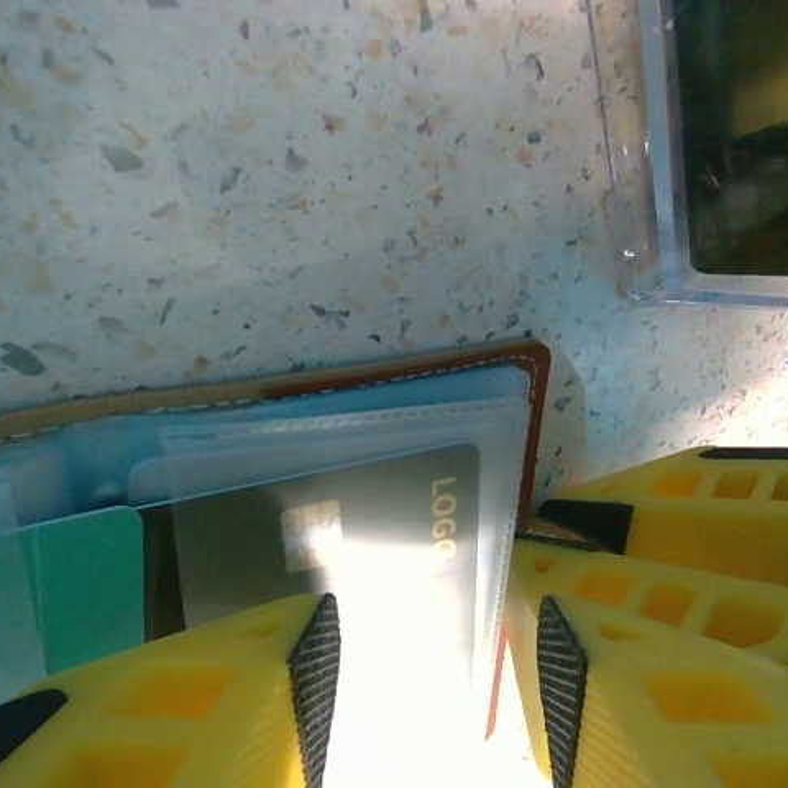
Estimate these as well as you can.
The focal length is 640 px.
What vertical correction in the tool frame aligns the tool tip with the thin dark credit card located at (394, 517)? Measure in centimetres. A rough figure will do. Say it as you would aloud.
=> one centimetre up
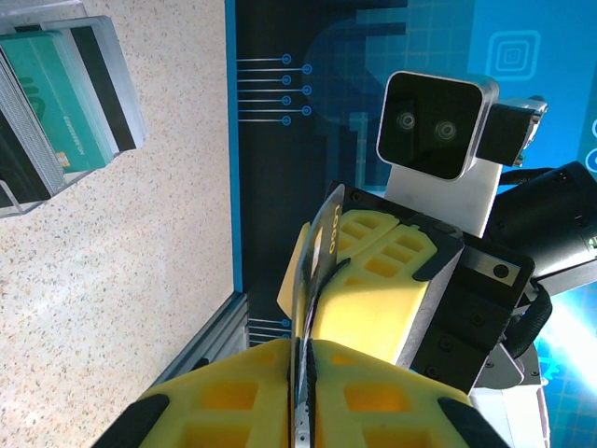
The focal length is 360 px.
What vertical correction in the tool frame aligns the tool tip with the teal credit card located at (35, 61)? Measure in centimetres. A rough figure will do. Say it as you would aloud.
=> six centimetres up
